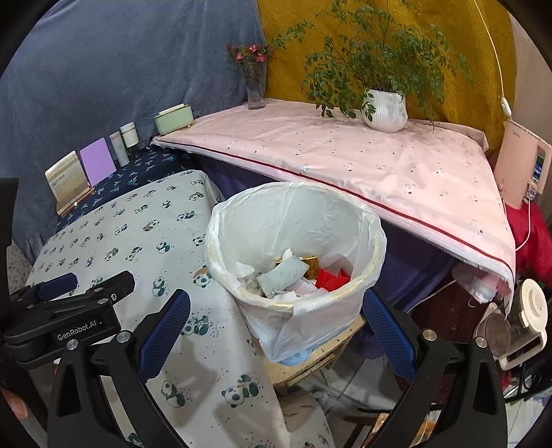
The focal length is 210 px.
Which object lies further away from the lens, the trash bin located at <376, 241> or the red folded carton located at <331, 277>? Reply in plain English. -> The red folded carton is the farther one.
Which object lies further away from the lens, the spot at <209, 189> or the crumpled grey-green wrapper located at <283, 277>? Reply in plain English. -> The spot at <209, 189> is the farther one.
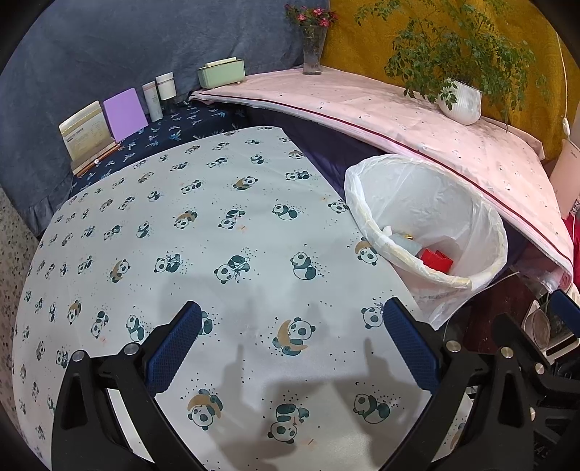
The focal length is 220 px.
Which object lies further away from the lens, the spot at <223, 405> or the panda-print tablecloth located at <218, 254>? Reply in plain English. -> The panda-print tablecloth located at <218, 254> is the farther one.
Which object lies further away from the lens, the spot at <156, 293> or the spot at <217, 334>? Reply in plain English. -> The spot at <156, 293> is the farther one.
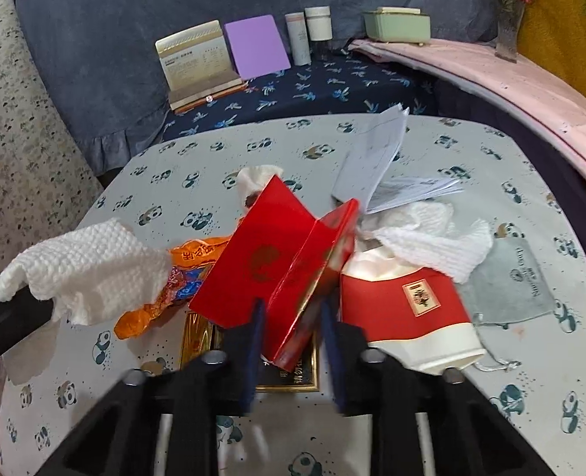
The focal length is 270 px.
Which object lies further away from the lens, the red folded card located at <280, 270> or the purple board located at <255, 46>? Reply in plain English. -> The purple board is the farther one.
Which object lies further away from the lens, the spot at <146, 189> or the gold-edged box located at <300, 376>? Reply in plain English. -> The spot at <146, 189> is the farther one.
